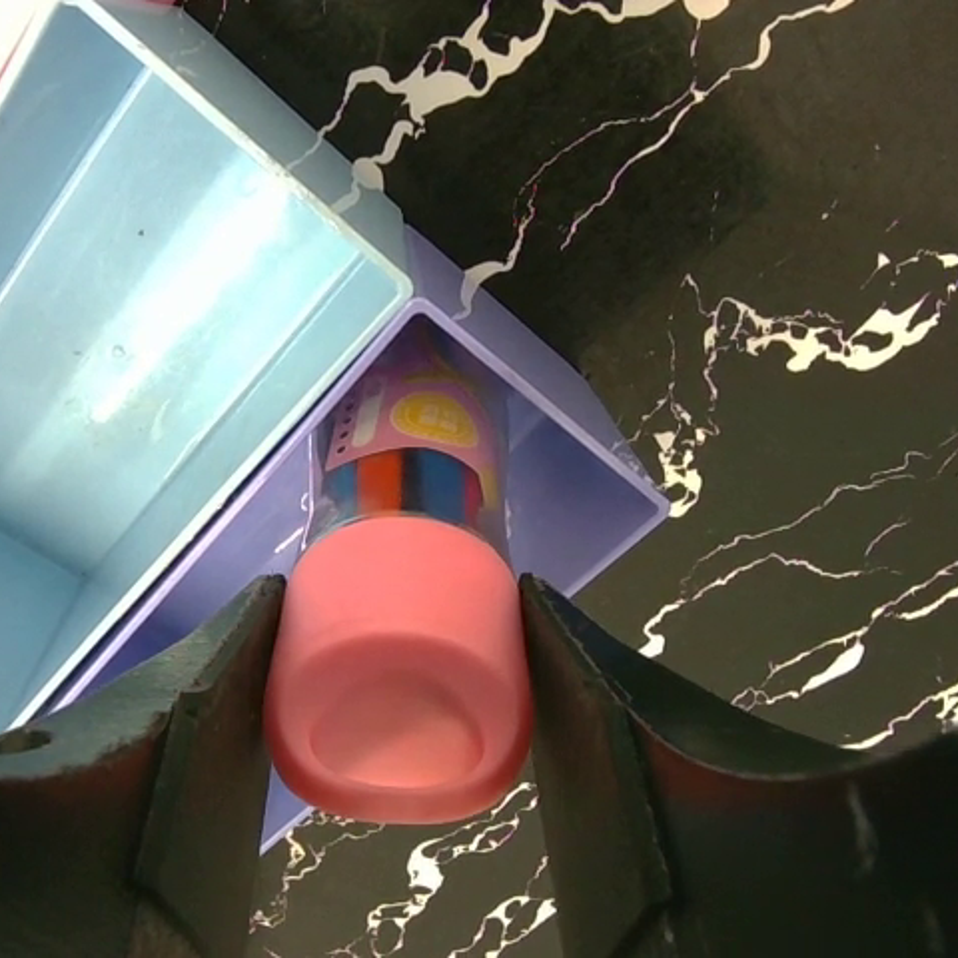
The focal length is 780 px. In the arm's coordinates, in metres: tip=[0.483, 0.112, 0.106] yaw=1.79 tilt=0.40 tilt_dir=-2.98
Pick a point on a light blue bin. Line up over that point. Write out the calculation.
Light blue bin: at (118, 304)
Spot straight below the gripper: (399, 589)
Offset right in the image: about -0.076 m
Offset up in the image: about 0.033 m
Image right, in the arm's axes = (cos(yaw), sin(yaw)) = (cos(1.79), sin(1.79)) = (-0.217, 0.976)
Image up, in the arm's axes = (-sin(yaw), cos(yaw)) = (-0.976, -0.217)
Move = offset right * image right + offset up * image up = -0.076 * (-0.217, 0.976) + 0.033 * (-0.976, -0.217) = (-0.016, -0.081) m
Goal = tip + move = (0.483, 0.112) + (-0.016, -0.081) = (0.467, 0.031) m
Length of the move = sqrt((-0.016)^2 + (-0.081)^2) = 0.083 m
Lined up to begin with (within 0.02 m)? 0.083 >= 0.02, so no
